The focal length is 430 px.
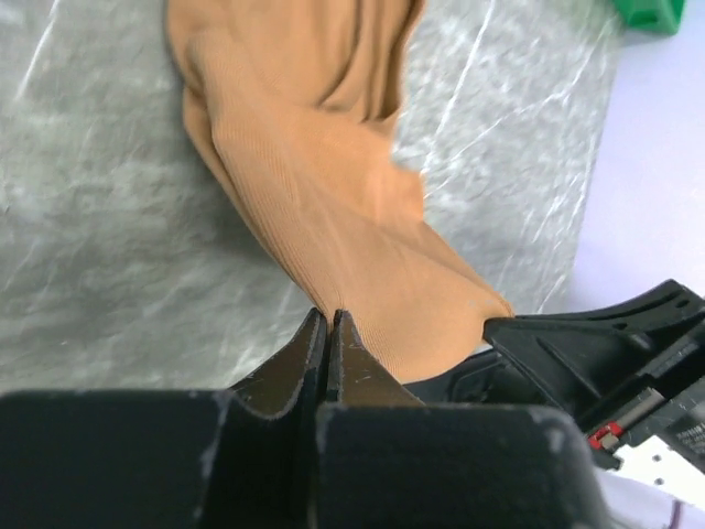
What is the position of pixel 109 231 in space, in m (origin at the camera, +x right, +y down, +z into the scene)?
(-0.116, -0.017, 0.205)

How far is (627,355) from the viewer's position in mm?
249

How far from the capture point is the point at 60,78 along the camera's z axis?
7.02 inches

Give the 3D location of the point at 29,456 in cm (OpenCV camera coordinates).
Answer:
(-2.3, 1.4, 3.1)

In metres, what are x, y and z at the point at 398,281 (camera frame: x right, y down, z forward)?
(0.026, 0.008, 0.239)

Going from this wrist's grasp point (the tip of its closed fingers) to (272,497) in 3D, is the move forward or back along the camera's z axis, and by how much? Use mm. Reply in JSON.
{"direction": "back", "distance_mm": 93}

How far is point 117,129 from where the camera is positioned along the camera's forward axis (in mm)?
198

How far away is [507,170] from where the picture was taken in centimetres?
47.5

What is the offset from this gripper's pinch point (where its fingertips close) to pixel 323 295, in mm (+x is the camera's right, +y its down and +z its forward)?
(-6, -6, 30)

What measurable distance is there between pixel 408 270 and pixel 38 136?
18.6cm

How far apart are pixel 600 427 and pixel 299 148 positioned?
238mm

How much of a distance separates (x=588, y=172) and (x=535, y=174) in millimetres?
202

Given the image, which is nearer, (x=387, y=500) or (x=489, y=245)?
(x=387, y=500)

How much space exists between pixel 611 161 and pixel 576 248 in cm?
15.0

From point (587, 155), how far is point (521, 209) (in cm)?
22.2

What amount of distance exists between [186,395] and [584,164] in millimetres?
736

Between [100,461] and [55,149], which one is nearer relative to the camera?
[100,461]

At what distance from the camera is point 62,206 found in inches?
7.44

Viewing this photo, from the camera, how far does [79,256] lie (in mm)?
198

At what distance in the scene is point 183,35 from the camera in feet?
0.669

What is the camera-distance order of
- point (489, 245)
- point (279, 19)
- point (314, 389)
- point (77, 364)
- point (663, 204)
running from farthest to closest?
1. point (663, 204)
2. point (489, 245)
3. point (279, 19)
4. point (77, 364)
5. point (314, 389)

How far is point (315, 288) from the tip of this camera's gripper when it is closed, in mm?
31

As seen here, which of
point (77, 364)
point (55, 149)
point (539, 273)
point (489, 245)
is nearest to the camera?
point (55, 149)

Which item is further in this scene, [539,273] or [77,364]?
[539,273]

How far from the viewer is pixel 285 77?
247mm

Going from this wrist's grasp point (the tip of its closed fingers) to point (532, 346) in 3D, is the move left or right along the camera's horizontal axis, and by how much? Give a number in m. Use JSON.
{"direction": "right", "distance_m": 0.121}

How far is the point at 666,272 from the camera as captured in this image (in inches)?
25.67
